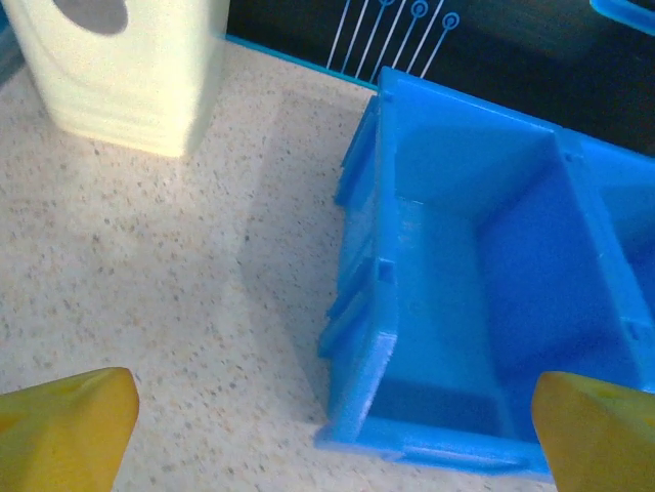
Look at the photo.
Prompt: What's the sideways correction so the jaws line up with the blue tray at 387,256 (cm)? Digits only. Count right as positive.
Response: +2.6

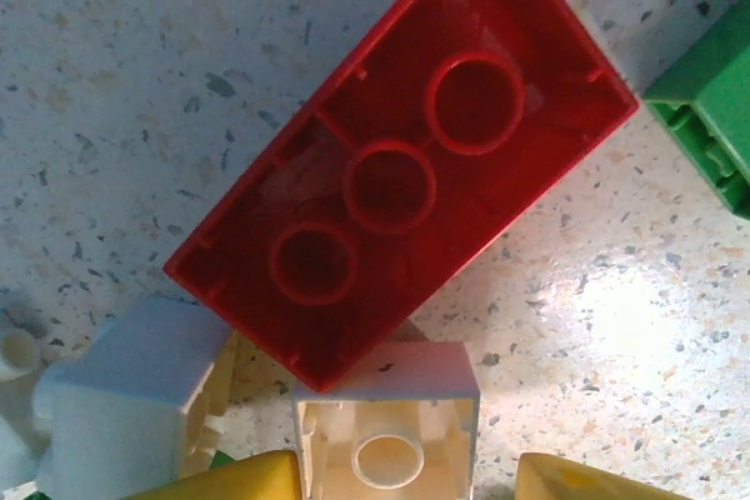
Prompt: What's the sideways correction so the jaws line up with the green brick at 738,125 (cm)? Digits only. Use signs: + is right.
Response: +5.0

